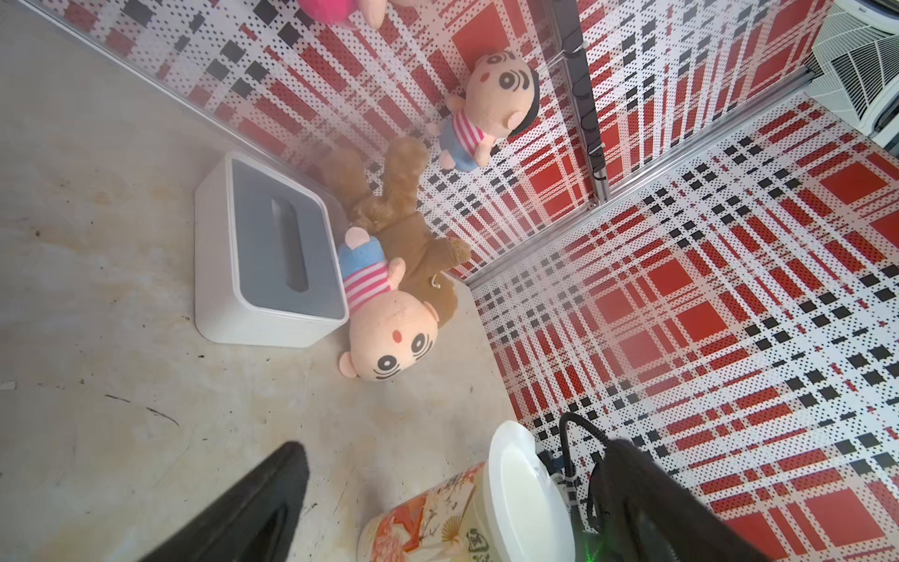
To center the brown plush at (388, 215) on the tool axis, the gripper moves 9.2 centimetres to the left and 4.0 centimetres down.
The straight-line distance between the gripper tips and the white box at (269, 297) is 25.5 centimetres.
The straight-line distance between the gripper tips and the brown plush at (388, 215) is 38.6 centimetres.
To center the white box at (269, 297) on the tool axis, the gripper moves 16.7 centimetres to the left and 5.6 centimetres down.
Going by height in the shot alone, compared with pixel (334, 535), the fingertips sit higher.
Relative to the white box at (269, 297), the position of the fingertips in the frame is lower.
